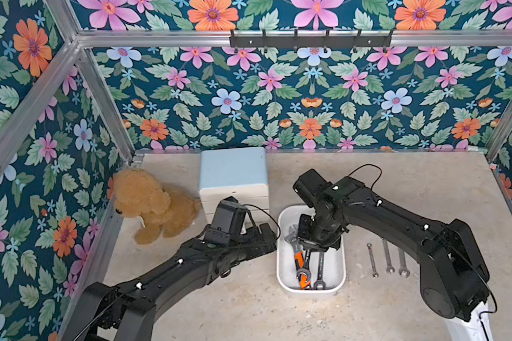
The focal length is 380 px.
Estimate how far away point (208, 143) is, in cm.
124.4
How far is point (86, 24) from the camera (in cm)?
93.9
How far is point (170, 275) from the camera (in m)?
0.559
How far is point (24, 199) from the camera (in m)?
0.816
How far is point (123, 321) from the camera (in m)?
0.453
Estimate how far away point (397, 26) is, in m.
0.947
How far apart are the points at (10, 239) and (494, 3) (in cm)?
119.5
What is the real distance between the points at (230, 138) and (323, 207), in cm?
60.8
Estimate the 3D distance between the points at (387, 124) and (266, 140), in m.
0.386
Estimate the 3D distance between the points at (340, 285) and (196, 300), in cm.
35.0
